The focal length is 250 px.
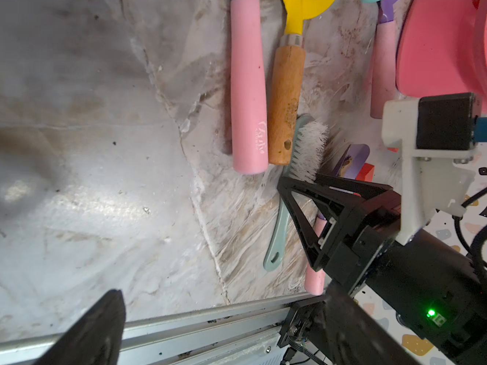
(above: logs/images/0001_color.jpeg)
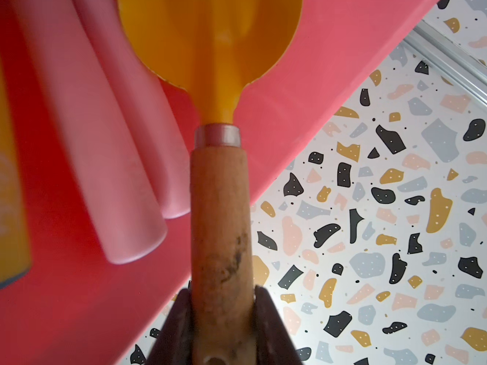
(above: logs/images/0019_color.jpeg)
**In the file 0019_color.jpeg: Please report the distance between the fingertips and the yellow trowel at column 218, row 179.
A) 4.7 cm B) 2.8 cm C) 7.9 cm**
A

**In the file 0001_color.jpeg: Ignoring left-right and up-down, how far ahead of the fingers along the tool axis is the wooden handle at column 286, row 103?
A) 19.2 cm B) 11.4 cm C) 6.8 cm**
B

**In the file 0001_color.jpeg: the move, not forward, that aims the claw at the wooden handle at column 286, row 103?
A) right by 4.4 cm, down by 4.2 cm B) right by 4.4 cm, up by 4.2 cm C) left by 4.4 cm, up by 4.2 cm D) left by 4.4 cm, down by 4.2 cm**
B

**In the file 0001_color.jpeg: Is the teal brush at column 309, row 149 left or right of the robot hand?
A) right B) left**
A

